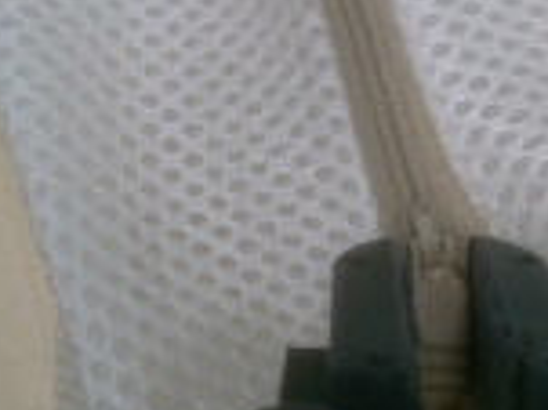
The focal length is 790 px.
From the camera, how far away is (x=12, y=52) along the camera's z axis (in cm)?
15.2

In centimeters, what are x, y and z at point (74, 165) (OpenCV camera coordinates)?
(-3.3, -0.7, 13.9)

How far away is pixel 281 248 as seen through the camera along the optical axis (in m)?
0.11

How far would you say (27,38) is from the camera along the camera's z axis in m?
0.15

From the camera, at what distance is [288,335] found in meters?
0.10

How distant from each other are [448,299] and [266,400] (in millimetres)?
28

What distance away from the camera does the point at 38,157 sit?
14.4 cm

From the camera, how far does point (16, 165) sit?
14.7cm

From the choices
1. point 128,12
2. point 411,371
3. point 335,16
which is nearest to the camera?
point 411,371

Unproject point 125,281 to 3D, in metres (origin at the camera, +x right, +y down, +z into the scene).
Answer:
(-0.020, 0.011, 0.113)

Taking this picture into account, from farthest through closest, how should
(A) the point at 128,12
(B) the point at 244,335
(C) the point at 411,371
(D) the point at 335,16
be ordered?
(A) the point at 128,12, (D) the point at 335,16, (B) the point at 244,335, (C) the point at 411,371

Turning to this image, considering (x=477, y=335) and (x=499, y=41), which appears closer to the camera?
(x=477, y=335)

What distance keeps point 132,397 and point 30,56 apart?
2.83 inches

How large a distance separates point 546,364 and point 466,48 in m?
0.08

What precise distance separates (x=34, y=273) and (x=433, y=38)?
8.6cm

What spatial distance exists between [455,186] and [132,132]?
52 millimetres

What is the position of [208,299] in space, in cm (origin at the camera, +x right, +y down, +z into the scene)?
(-0.8, 1.3, 10.7)

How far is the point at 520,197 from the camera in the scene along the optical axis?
0.13m

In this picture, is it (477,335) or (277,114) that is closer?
(477,335)

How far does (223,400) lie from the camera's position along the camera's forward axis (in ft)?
0.34

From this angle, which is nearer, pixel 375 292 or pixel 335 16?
pixel 375 292

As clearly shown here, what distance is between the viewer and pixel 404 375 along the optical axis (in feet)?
0.23
